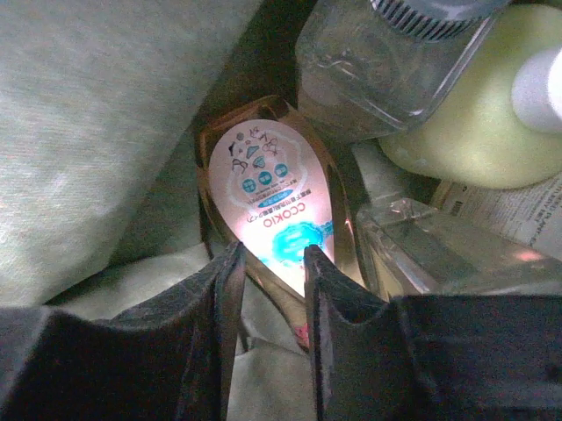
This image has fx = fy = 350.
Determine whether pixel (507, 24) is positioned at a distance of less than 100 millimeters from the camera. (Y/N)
N
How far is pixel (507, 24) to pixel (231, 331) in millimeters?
155 millimeters
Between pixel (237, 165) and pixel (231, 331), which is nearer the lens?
pixel (231, 331)
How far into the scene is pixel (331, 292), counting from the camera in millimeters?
90 millimeters
